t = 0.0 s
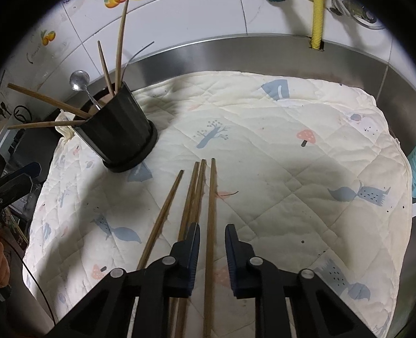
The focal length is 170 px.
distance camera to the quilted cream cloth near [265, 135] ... 22 cm
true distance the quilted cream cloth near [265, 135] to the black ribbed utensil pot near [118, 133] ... 20 cm
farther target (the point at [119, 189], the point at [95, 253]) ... The point at [119, 189]
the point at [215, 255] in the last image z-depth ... 15 cm
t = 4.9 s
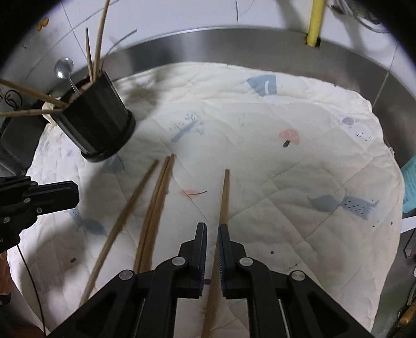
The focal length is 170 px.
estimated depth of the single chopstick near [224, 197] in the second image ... 17 cm
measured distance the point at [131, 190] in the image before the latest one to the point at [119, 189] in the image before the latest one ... 3 cm
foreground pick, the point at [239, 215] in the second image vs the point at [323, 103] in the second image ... The point at [239, 215] in the second image
